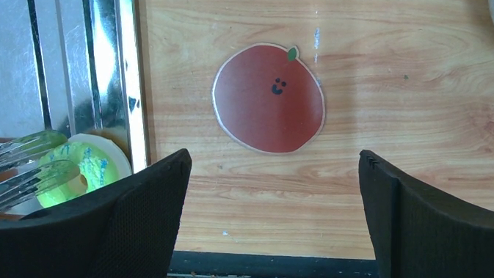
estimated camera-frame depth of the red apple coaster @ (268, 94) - 24 centimetres
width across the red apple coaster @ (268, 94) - 8 centimetres
